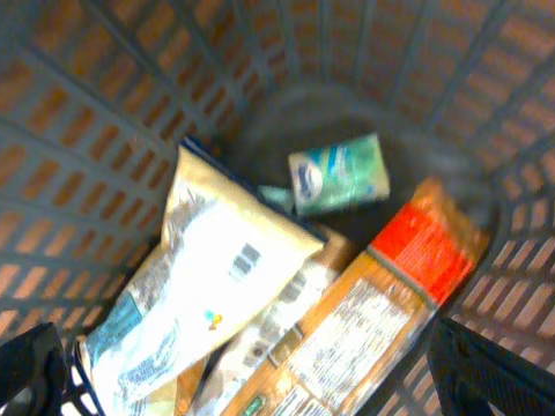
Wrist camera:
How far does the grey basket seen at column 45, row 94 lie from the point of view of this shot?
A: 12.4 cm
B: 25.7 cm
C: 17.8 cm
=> C: 17.8 cm
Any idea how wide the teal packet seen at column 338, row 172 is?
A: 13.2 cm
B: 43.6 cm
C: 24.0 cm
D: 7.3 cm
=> D: 7.3 cm
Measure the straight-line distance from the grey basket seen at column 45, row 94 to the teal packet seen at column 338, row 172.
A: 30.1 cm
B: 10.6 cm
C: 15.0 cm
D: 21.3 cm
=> D: 21.3 cm
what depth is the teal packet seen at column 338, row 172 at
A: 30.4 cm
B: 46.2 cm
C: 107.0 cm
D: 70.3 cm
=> A: 30.4 cm
